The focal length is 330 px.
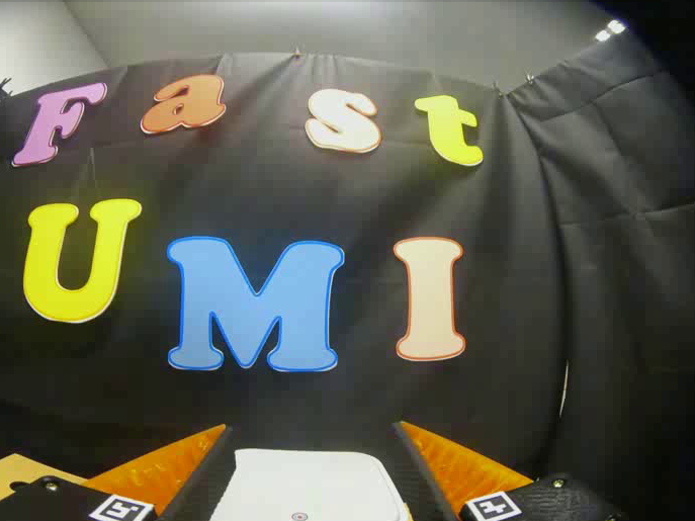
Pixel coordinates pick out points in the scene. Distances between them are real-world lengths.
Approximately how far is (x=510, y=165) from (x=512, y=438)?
828 mm

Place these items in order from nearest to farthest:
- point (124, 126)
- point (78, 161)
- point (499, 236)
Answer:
point (78, 161)
point (124, 126)
point (499, 236)

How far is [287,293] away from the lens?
60.1cm

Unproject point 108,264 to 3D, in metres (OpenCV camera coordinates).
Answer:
(-0.457, -0.004, 0.499)

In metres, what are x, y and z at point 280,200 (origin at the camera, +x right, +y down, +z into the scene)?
(-0.135, -0.142, 0.648)

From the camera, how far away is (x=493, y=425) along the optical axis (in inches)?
24.49

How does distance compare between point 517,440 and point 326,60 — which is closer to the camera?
point 517,440

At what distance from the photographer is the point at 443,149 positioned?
0.780m

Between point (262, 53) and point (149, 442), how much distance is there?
3.857 feet

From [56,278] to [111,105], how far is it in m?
0.494

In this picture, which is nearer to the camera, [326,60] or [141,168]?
[141,168]

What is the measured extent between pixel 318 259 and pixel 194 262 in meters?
0.241

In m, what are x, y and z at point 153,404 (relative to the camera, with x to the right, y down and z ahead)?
(-0.384, 0.317, 0.495)

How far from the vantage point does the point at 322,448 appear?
0.552 meters

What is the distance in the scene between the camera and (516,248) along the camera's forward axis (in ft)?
2.424

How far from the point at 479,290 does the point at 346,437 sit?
46.9 cm

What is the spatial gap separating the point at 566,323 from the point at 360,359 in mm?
552

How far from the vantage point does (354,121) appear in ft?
2.445

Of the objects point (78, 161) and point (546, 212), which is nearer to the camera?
point (78, 161)

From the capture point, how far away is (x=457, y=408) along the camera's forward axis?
2.054ft

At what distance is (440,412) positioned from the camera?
2.028 ft

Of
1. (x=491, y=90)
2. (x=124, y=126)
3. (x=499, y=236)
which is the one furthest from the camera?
(x=491, y=90)

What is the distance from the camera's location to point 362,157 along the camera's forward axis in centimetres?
72.3
